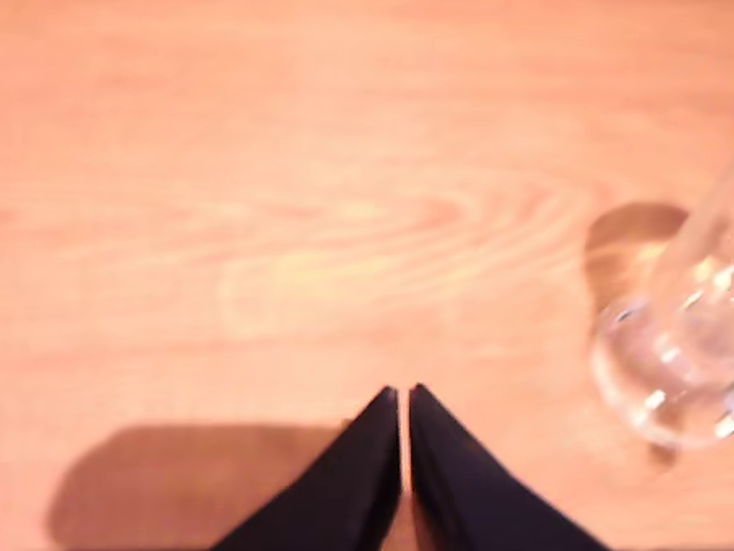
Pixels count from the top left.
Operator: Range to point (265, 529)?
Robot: roughly 8.6 cm
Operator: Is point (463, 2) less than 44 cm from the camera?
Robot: yes
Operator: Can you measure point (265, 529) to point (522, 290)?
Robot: roughly 17.8 cm
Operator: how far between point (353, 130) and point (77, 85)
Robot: roughly 10.3 cm
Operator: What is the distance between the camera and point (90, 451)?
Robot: roughly 20.4 cm
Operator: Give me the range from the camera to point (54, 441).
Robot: roughly 20.5 cm
